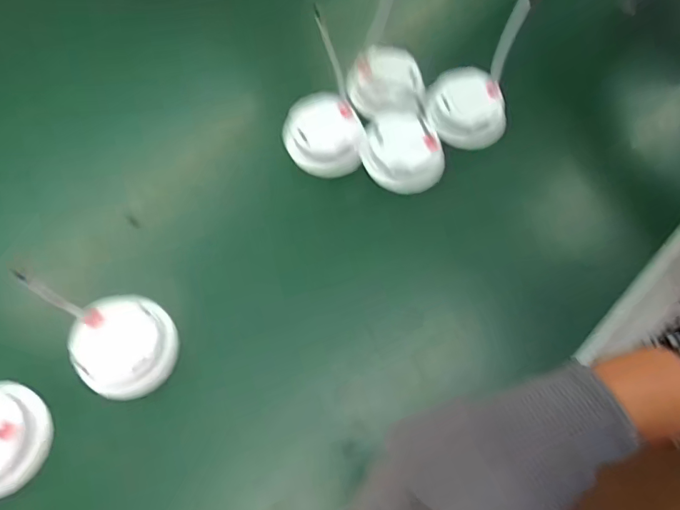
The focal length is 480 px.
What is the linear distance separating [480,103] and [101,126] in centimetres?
55.2

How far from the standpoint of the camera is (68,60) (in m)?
0.664

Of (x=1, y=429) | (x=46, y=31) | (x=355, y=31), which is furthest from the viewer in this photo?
(x=355, y=31)

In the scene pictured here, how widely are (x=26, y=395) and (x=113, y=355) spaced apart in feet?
0.222

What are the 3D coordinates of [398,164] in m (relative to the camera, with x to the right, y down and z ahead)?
(0.050, -0.078, 0.413)

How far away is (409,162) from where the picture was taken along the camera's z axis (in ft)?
1.352

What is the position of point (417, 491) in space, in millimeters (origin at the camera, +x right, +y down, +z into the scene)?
(33, 101, 204)

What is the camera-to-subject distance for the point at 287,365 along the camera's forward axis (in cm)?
68.0

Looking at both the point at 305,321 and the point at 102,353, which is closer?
the point at 102,353

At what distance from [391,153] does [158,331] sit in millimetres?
239

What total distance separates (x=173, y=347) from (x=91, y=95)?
501 mm

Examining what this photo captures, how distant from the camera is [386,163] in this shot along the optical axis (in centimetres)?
41.6

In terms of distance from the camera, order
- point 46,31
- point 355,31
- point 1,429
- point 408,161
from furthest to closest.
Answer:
point 355,31
point 46,31
point 408,161
point 1,429

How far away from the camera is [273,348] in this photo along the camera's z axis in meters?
0.687

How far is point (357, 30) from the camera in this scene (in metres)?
1.667

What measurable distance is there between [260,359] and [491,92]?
1.517 ft

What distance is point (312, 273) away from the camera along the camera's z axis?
2.249 feet

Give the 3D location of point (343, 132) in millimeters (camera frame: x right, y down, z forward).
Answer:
(3, -109, 424)

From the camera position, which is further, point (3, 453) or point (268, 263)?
point (268, 263)

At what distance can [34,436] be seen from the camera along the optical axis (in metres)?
0.337

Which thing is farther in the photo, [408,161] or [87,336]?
[408,161]

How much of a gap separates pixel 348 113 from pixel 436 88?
0.295ft

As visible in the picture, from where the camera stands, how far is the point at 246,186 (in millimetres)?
716
